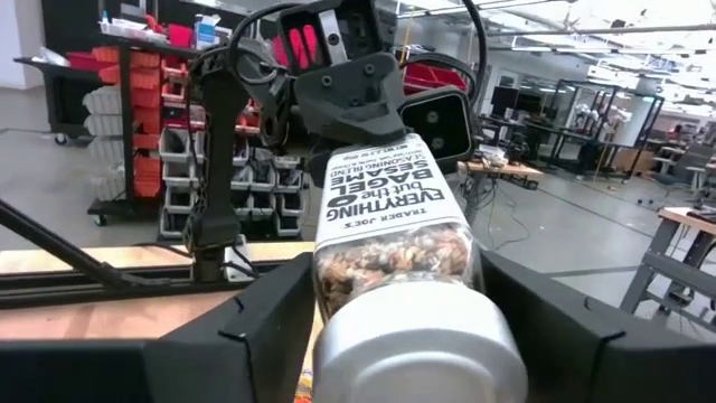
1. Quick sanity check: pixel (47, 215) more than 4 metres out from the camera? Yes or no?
no
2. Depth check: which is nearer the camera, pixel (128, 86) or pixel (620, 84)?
pixel (128, 86)
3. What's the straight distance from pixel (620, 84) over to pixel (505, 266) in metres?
7.16
